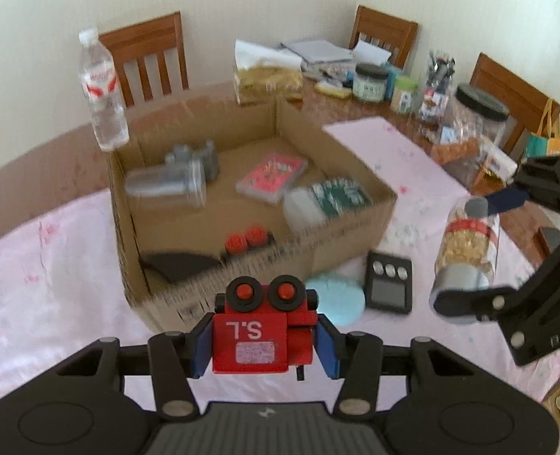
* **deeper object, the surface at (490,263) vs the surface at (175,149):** The surface at (175,149).
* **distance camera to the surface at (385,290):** 0.280 m.
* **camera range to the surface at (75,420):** 0.043 m.
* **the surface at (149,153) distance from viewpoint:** 0.366 m.
